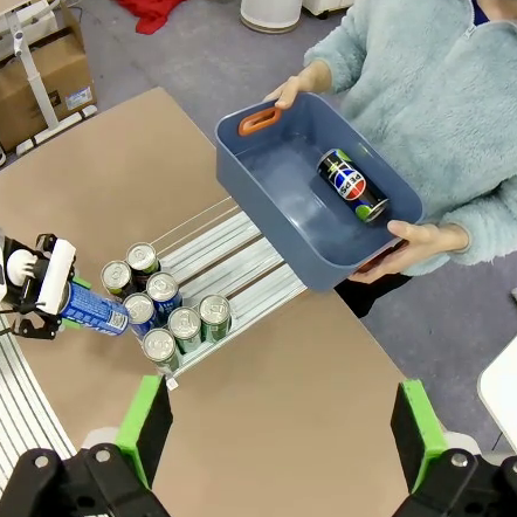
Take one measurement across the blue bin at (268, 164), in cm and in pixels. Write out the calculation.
True span ≈ 30.2 cm
Opposite edges: (252, 108), (374, 256)
Span in the image = √((374 − 252)² + (256 − 108)²) = 192 px
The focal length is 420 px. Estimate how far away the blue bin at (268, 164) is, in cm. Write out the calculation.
Distance = focal length × true span ÷ span in the image = 420 × 30.2 ÷ 192 = 66.1 cm
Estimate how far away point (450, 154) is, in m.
0.610
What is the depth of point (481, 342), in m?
1.826
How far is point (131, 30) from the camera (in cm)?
233.4
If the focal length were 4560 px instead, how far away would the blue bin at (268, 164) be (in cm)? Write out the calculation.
Distance = focal length × true span ÷ span in the image = 4560 × 30.2 ÷ 192 = 717.2 cm
